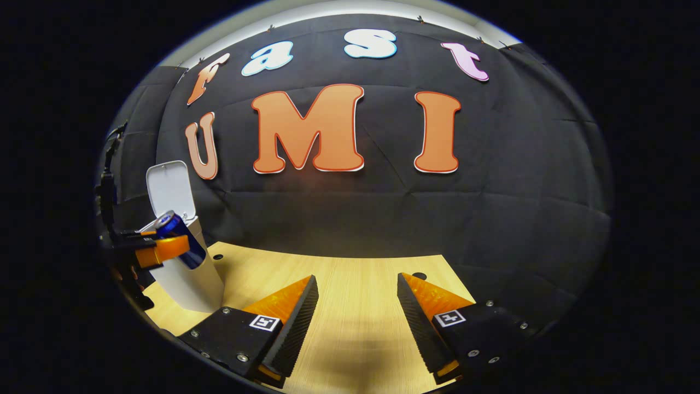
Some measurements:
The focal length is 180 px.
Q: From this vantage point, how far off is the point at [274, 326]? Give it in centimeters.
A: Looks like 6.3 cm.
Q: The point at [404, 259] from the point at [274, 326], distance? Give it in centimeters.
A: The distance is about 68.1 cm.
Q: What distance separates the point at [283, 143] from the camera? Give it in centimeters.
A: Approximately 52.0 cm.
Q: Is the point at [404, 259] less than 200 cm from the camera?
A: yes
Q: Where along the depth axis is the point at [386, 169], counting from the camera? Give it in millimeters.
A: About 545 mm.
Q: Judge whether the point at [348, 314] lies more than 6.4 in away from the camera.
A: yes
